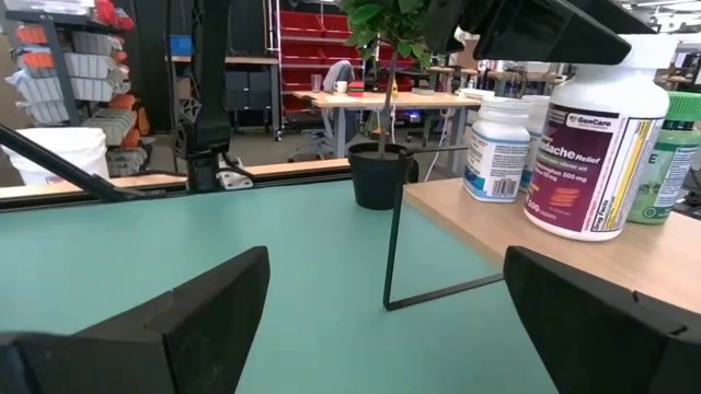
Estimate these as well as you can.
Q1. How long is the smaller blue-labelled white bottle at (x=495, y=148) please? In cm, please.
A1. About 8.4cm, I think.

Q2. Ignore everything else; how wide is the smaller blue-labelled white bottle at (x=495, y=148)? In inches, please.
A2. About 1.7in across.

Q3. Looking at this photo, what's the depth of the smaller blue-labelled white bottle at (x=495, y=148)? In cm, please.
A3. Looks like 27.9cm.

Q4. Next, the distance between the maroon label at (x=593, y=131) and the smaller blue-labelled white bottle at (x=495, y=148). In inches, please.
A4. Just about 2.7in.

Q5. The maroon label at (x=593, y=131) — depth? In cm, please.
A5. Around 22.3cm.

